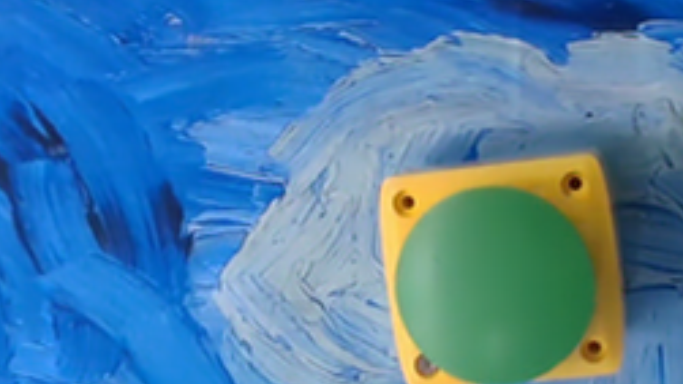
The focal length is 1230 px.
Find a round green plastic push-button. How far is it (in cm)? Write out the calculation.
Location: (496, 270)
Edges: (395, 287), (594, 287)
Apparent size = 594 − 395 = 199 px
Physical size ≈ 5.8 cm
Depth = focal length × physical size / apparent size = 1230 × 5.8 / 199 = 35.8 cm
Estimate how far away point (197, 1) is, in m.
0.443
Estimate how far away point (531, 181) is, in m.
0.370
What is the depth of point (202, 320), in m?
0.456
